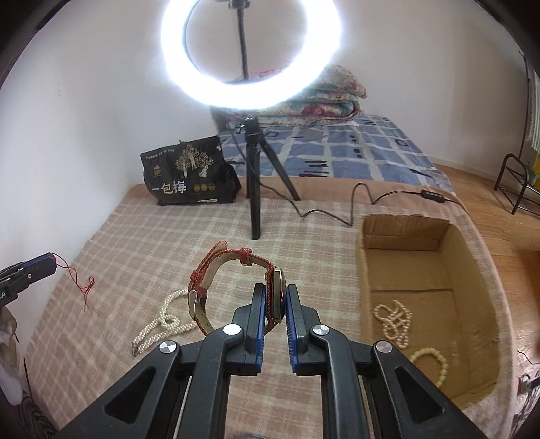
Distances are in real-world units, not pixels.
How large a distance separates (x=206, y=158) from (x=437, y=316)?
1.603 feet

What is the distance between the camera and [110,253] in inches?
14.55

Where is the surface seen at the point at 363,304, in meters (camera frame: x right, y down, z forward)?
(0.104, 0.079, 0.210)

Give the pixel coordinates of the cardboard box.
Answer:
(473,263)

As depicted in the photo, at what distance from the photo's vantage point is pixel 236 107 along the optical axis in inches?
10.45

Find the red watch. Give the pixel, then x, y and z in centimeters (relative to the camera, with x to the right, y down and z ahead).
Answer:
[236,287], at (-5.0, 7.5, 28.6)

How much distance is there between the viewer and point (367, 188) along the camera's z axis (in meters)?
0.428

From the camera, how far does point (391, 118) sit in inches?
44.54

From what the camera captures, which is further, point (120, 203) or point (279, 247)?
point (120, 203)

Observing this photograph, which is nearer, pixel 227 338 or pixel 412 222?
pixel 227 338

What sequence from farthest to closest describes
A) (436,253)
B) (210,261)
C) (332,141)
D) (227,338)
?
(332,141) > (436,253) > (210,261) > (227,338)

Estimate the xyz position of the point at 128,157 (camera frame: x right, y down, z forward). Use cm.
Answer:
(-47.8, -25.8, 53.8)

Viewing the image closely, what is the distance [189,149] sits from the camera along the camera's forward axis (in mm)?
388

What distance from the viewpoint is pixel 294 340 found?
75 mm

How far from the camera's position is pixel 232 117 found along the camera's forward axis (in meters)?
0.959

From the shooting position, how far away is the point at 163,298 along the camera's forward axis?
0.281m

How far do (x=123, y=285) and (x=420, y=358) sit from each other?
465mm

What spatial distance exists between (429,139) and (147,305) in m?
1.822

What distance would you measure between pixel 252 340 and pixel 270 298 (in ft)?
0.115
